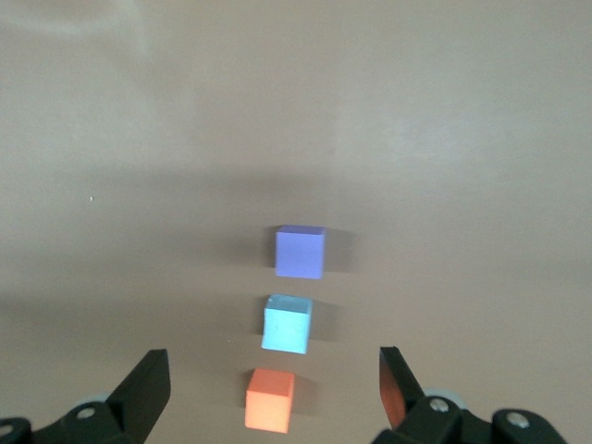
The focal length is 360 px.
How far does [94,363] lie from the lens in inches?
24.04

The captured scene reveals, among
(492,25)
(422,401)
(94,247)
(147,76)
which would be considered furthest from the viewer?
(94,247)

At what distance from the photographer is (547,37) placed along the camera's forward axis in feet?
1.426

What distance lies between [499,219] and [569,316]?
0.172 meters

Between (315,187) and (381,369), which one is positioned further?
(315,187)

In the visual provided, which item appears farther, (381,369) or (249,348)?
(249,348)

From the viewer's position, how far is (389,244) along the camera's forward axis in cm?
50.8

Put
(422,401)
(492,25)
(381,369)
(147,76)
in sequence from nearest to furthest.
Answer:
(422,401) < (381,369) < (492,25) < (147,76)

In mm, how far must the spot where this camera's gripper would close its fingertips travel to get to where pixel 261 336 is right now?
418

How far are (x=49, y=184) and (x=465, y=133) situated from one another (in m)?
0.620

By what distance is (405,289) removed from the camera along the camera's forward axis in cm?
51.8

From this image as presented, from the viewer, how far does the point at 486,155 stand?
46.9cm

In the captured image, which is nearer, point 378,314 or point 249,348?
point 378,314

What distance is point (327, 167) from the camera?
0.498m

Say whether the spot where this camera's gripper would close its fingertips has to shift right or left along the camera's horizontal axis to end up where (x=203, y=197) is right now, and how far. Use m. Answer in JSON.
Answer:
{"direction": "left", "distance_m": 0.129}

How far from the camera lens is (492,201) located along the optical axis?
479mm

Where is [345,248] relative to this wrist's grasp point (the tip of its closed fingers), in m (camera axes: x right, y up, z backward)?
(0.079, 0.024, -0.354)

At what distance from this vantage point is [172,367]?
59.3 centimetres

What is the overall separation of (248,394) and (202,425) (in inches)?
6.13

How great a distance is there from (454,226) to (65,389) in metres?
0.707

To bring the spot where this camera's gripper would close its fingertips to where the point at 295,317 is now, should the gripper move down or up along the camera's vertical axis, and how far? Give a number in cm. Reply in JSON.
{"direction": "down", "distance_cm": 6.9}

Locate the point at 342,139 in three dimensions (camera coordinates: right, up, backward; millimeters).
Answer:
(60, 115, -488)

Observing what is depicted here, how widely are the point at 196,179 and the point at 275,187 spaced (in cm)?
11.8

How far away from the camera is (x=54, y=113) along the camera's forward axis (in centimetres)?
53.4

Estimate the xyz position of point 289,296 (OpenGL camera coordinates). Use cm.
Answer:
(-1.4, -11.1, -54.3)

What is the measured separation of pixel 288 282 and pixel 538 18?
1.543ft

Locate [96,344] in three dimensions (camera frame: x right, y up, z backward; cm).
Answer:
(-34.2, -20.6, -60.3)
